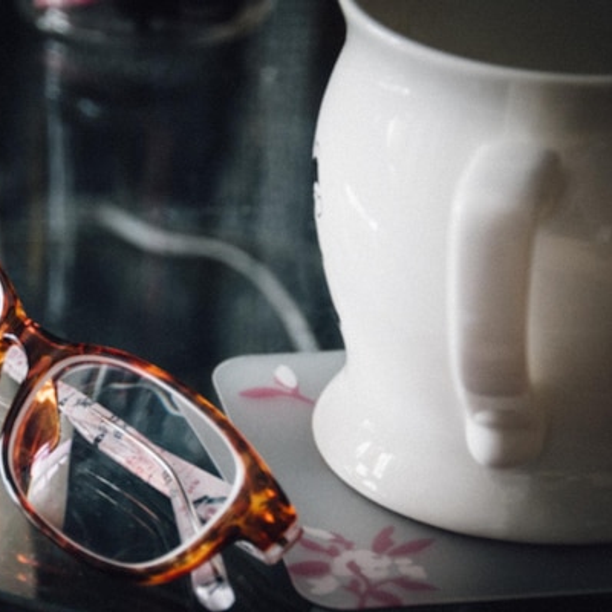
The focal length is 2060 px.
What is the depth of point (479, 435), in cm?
46.3
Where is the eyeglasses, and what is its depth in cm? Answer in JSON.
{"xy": [60, 412], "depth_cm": 51.7}
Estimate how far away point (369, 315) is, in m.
0.479
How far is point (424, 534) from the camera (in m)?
0.488
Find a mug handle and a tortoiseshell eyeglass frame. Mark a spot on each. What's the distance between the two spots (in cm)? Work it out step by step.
Mug handle: at (498, 296), depth ≈ 43.8 cm
Tortoiseshell eyeglass frame: at (46, 352), depth ≈ 51.6 cm
Difference across the image ≈ 10.1 cm
Depth difference = 51.6 - 43.8 = 7.8 cm
Straight-line distance = sqrt(difference across the image^2 + depth difference^2) = sqrt(10.1^2 + 7.8^2) = 12.8 cm
